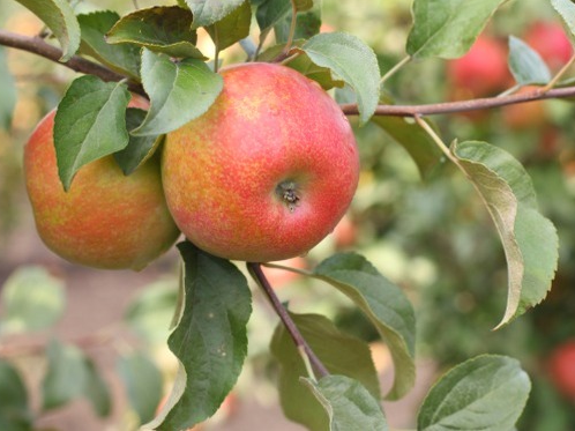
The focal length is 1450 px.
Seen from the camera, which is farther off, the ripe apple at pixel [261, 166] or the point at [475, 0]?
Answer: the point at [475, 0]
How far is the green leaf at pixel [514, 222] from me, looking through this camera?
Answer: about 554mm
How much is the distance from the ripe apple at pixel [261, 166] to the green leaf at pixel [514, 222]?
Answer: about 101mm
Compute the depth of the point at [281, 97] in camera coordinates.
Answer: about 542mm
